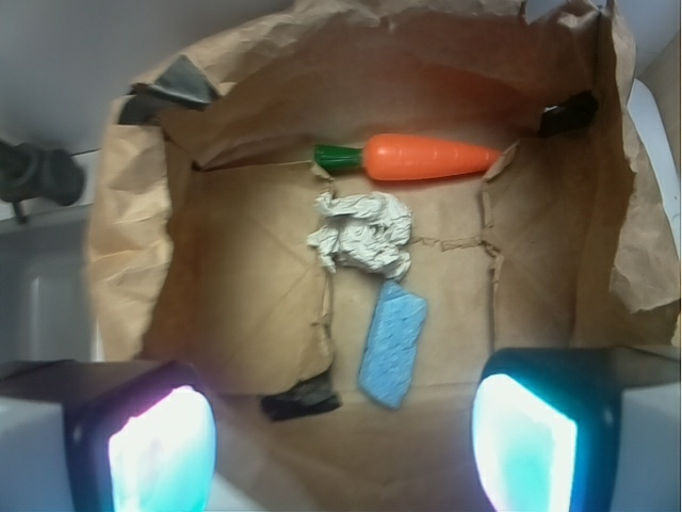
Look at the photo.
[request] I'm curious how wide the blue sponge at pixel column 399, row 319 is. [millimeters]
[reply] 28 mm
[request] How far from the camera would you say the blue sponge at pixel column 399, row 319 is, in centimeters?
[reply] 20.6 cm
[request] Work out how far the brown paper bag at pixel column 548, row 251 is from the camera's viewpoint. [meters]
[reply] 0.215 m
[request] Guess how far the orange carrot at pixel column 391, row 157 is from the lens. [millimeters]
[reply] 216 mm
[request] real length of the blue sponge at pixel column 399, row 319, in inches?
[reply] 2.6 in
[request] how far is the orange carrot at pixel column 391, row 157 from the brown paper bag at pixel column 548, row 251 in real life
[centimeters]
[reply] 11.5 cm
